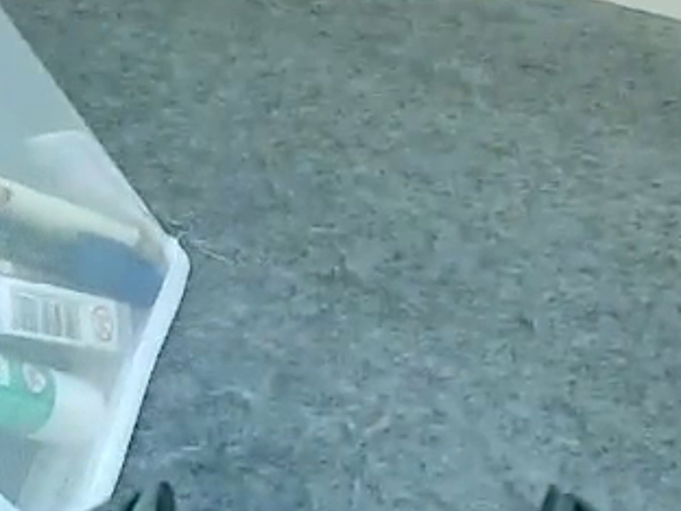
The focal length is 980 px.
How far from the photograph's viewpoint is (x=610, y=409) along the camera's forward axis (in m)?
0.30

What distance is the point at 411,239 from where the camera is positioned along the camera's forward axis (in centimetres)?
34.7

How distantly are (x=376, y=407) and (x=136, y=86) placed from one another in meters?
0.18

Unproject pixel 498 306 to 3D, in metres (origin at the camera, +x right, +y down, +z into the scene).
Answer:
(0.051, 0.017, 0.326)

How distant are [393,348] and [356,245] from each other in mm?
48

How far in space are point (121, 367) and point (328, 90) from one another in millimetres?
174

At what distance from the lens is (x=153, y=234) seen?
12.58 inches

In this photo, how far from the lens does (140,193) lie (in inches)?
13.97

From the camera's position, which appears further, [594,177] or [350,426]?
[594,177]

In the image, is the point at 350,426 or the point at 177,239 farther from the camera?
the point at 177,239

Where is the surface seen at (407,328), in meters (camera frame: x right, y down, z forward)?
(0.021, 0.023, 0.316)

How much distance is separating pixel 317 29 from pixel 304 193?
11.1 cm

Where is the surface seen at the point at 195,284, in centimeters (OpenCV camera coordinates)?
(-4.8, 1.0, 32.3)

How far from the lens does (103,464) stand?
0.26 m

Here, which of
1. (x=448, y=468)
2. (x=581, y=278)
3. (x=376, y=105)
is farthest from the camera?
(x=376, y=105)

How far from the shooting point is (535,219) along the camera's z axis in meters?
0.36

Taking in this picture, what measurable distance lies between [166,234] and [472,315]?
0.352ft

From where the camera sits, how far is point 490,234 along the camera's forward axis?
0.35 m

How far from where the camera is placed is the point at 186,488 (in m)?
0.27

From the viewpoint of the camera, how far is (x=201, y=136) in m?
0.38

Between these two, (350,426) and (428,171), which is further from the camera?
(428,171)

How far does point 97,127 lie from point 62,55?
0.05m

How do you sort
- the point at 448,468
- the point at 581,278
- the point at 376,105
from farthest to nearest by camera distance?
the point at 376,105 > the point at 581,278 > the point at 448,468
